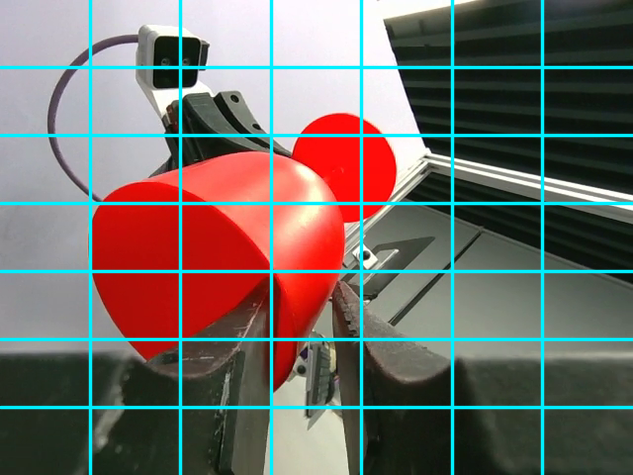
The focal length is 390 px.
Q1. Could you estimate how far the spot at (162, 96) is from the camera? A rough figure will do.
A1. Looks like 1 ft.

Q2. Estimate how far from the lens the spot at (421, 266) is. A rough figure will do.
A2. About 12 ft.

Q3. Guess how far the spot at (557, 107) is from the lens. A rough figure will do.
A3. I'd estimate 8 ft.

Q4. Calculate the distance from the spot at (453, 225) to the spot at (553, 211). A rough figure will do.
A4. Roughly 3 ft.

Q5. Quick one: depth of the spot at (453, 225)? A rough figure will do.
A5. It's 12 ft away.

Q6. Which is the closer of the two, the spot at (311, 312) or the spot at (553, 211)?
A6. the spot at (311, 312)

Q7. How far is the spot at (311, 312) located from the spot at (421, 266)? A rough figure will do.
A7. My estimate is 12 ft.

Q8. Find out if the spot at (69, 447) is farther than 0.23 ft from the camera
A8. No.

